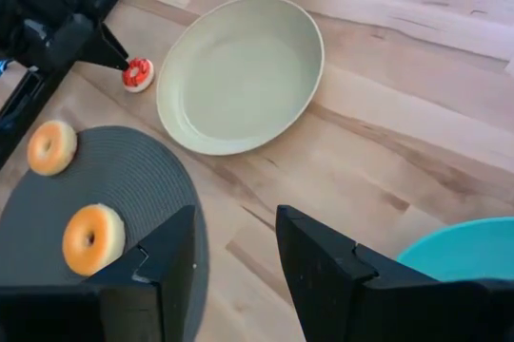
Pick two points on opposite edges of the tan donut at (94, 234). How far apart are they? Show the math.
Physical size ~ 7.7 cm
Edge pixels: (64, 256), (121, 219)
Apparent size = sqrt((121 - 64)**2 + (256 - 219)**2) = 68 px
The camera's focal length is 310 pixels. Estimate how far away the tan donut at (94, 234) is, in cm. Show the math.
Distance from the camera = focal length * physical size / apparent size = 310 * 7.7 / 68 = 35.1 cm
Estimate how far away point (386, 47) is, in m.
0.303
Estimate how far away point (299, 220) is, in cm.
9.2
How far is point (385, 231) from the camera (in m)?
0.258
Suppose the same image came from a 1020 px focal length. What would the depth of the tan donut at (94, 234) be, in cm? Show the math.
Distance from the camera = focal length * physical size / apparent size = 1020 * 7.7 / 68 = 115.5 cm
